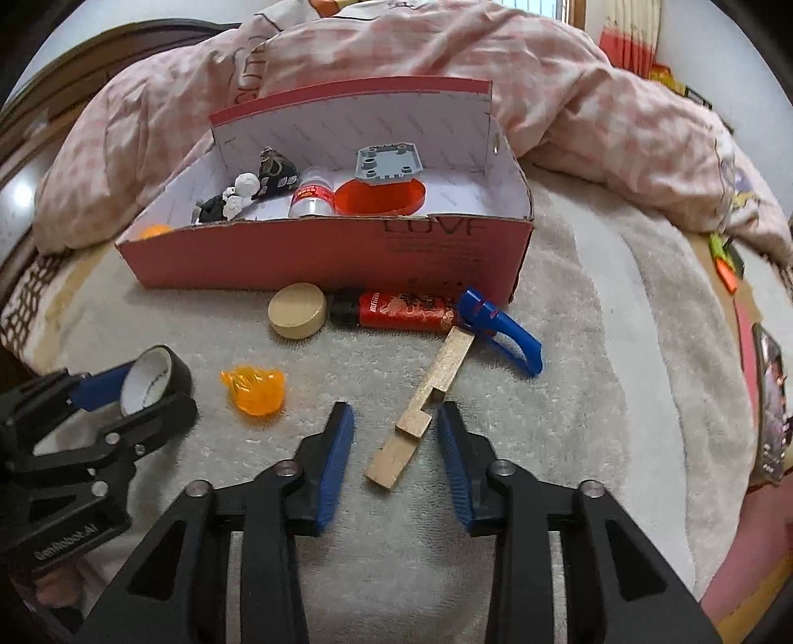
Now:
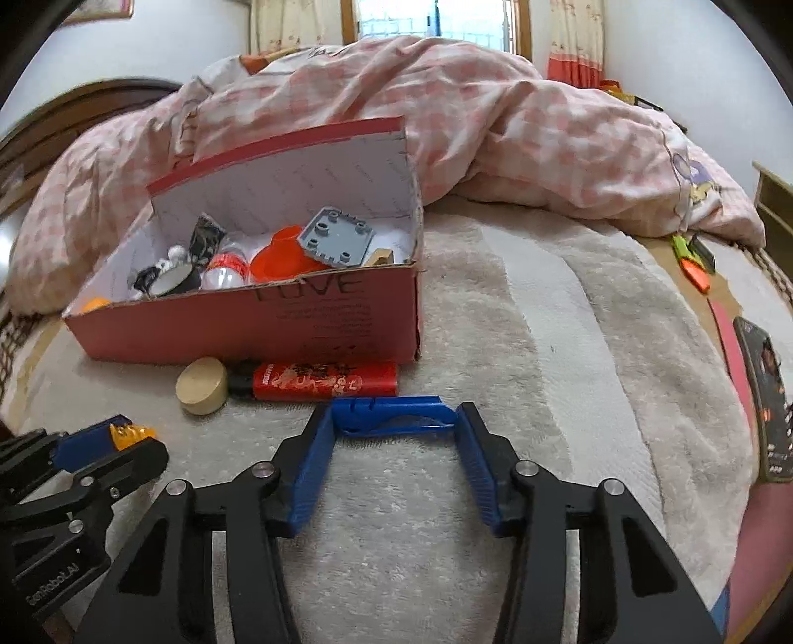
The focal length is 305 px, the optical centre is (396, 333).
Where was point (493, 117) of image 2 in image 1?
[569, 96]
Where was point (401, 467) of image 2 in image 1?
[500, 393]
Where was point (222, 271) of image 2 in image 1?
[312, 201]
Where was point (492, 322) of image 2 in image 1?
[565, 280]
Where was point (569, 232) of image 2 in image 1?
[624, 212]
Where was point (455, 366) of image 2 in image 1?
[538, 312]
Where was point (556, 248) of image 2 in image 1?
[614, 225]
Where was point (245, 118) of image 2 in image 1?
[322, 58]
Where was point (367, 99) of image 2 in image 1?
[451, 57]
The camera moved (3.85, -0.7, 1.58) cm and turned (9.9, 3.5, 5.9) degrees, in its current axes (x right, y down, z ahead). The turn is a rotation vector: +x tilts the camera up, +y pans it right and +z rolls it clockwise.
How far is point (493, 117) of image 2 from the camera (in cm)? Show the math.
Match in image 1: (569, 96)
Lens distortion: too large to triangulate
Depth ≈ 20.2 cm
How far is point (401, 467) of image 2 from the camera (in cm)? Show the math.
Match in image 1: (500, 393)
Lens distortion: too large to triangulate
Depth ≈ 10.6 cm
